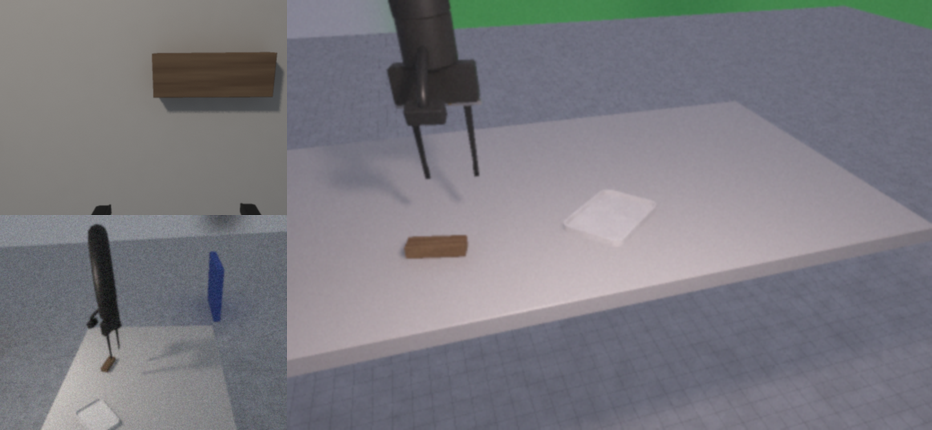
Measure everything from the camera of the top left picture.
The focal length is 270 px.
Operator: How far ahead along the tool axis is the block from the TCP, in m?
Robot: 0.074 metres
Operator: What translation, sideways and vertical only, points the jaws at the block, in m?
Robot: right by 0.028 metres, up by 0.061 metres
